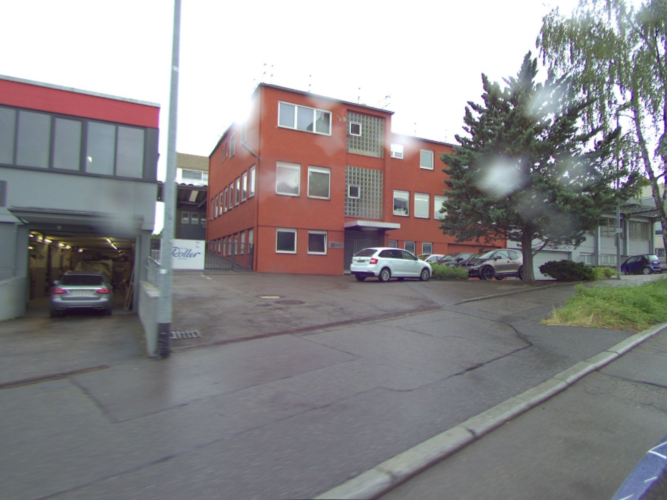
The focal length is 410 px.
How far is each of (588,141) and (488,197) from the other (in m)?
5.93

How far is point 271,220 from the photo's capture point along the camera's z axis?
68.2 feet

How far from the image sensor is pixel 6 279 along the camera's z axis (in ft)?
37.2

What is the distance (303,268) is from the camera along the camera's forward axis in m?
21.5

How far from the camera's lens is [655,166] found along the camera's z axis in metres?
15.1

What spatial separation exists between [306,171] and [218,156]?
12.5 m

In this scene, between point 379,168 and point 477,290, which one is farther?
point 379,168

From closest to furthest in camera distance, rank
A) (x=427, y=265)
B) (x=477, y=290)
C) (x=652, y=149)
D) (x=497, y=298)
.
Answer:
1. (x=497, y=298)
2. (x=477, y=290)
3. (x=652, y=149)
4. (x=427, y=265)

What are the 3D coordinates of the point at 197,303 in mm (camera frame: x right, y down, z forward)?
(-2917, 1096, 8859)

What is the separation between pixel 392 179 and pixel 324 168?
7091mm

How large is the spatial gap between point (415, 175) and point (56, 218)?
21545 millimetres

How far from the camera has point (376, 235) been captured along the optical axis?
2425 cm

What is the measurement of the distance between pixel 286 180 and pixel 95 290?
14.3 meters

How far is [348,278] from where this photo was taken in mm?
18335

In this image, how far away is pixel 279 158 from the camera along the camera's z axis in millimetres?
21158

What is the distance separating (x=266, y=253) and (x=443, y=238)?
14.2 m

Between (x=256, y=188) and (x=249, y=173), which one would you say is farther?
(x=249, y=173)

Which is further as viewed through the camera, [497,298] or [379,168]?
[379,168]

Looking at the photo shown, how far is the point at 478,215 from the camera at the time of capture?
53.5ft

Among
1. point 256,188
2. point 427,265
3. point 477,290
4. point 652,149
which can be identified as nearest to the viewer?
point 477,290

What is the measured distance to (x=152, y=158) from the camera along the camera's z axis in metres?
15.3

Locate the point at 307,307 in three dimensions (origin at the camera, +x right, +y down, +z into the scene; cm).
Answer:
(-55, 117, 873)

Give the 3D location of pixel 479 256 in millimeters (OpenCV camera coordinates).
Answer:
(7310, 299, 20805)
